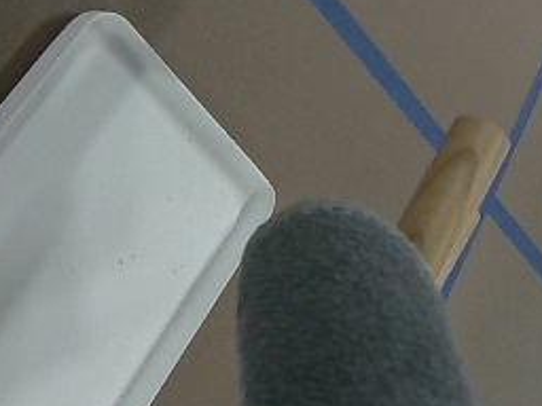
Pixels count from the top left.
Distance from camera: which is greater, the surface at (248, 60) or the surface at (399, 77)? -> The surface at (399, 77) sits farther back.
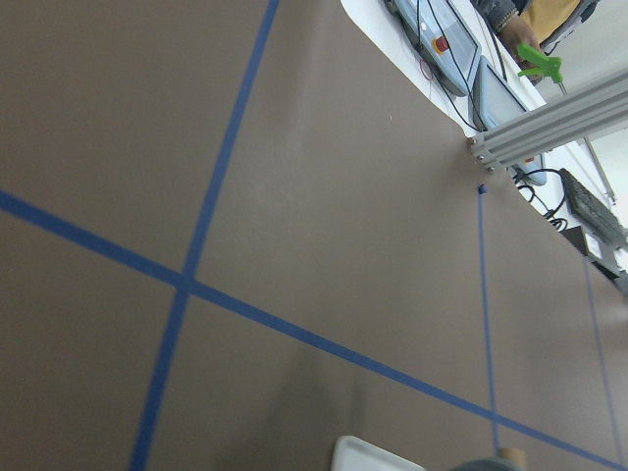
Distance from camera: which is greater, the surface at (611, 297) or the surface at (403, 274)? -> The surface at (611, 297) sits farther back.
